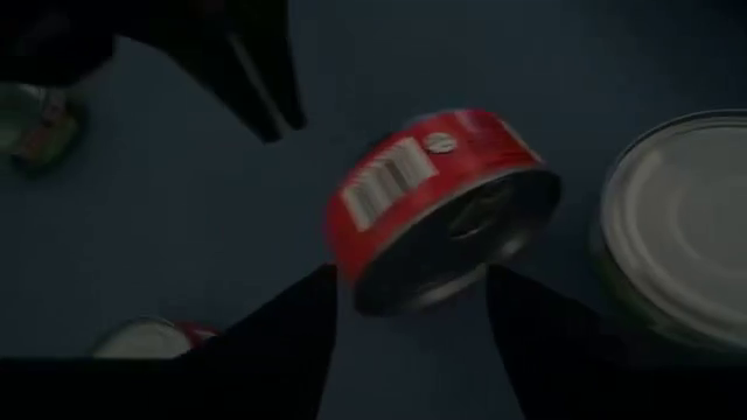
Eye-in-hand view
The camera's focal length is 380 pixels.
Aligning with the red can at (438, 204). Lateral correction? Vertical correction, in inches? right by 0.2 in and up by 0.8 in
